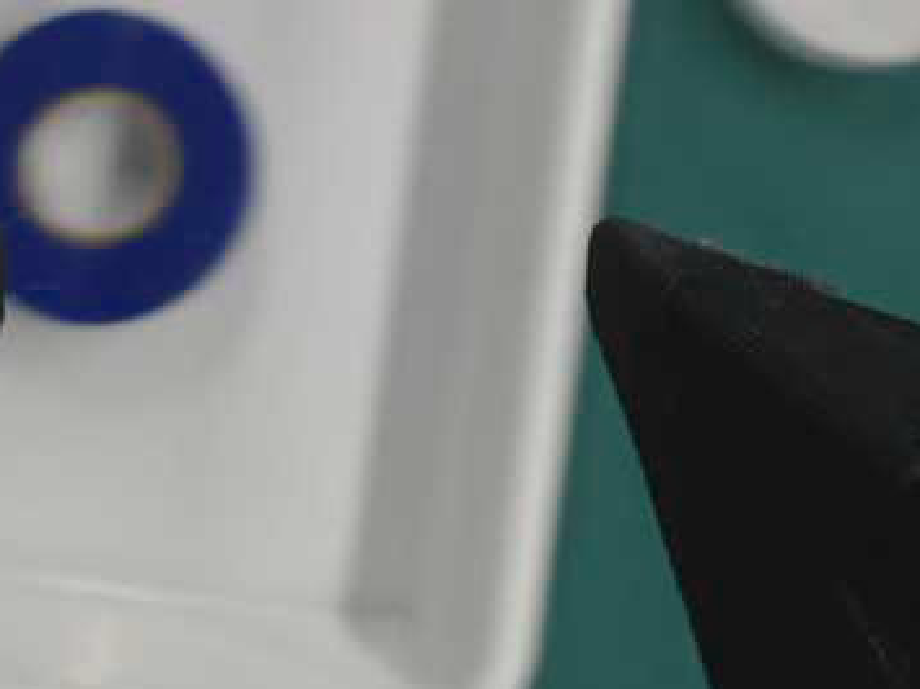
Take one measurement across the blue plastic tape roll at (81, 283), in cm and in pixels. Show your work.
True span ≈ 7.3 cm
Edges: (18, 37), (185, 290)
Span in pixels = √((185 − 18)² + (290 − 37)²) = 303 px
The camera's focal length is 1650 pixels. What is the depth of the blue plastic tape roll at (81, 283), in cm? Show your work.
Depth = focal length × true span ÷ span in pixels = 1650 × 7.3 ÷ 303 = 39.8 cm
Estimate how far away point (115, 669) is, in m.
0.392
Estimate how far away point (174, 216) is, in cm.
39.0
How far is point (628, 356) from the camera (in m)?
0.154
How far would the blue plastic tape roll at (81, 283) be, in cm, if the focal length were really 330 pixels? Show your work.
Depth = focal length × true span ÷ span in pixels = 330 × 7.3 ÷ 303 = 8.0 cm
